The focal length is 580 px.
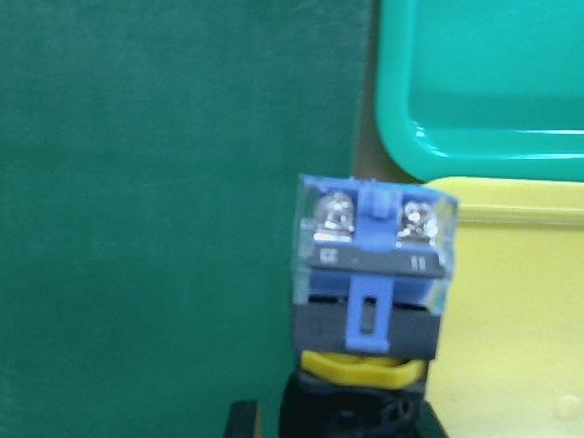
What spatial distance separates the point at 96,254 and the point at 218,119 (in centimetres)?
6.1

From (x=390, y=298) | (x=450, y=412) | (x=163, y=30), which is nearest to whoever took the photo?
(x=390, y=298)

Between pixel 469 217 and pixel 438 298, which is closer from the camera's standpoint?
pixel 438 298

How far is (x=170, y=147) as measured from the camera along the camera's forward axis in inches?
7.53

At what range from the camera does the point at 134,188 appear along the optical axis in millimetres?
192

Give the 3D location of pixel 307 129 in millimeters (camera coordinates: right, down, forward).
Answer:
(5, -31, 198)

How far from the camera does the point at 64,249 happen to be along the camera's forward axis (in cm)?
19.1

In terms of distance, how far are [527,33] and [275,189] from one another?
16.2 centimetres

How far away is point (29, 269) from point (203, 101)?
80 mm

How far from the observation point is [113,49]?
7.19 inches

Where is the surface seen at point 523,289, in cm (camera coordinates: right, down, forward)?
(12.1, 3.7, 30.2)

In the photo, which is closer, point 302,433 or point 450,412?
point 302,433

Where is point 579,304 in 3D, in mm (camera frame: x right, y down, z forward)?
(155, 46, 310)

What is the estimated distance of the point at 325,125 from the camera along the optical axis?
0.652ft

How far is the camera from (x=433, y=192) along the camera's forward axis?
0.133 m

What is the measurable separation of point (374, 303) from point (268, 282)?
87mm

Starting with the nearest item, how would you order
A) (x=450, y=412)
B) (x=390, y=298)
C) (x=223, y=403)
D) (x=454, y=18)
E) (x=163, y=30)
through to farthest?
(x=390, y=298) → (x=163, y=30) → (x=223, y=403) → (x=454, y=18) → (x=450, y=412)

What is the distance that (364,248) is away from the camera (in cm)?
12.3

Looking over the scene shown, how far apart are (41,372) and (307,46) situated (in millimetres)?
142

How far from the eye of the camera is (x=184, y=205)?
0.196 m

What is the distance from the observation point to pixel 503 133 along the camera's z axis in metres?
0.284

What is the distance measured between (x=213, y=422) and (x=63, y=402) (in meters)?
0.053

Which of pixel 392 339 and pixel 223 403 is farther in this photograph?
pixel 223 403
